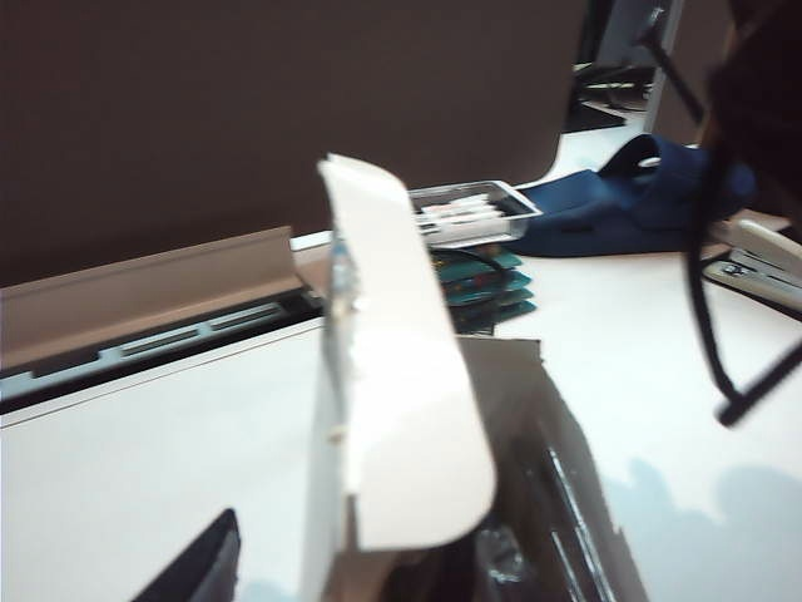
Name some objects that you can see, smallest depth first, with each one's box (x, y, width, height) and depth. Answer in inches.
1. green packet: [442, 270, 89, 35], 21.4 in
2. green packet: [432, 245, 89, 38], 21.4 in
3. clear plastic case: [410, 181, 131, 67], 23.1 in
4. stapler: [704, 219, 98, 92], 23.2 in
5. blue slipper: [506, 134, 250, 123], 25.1 in

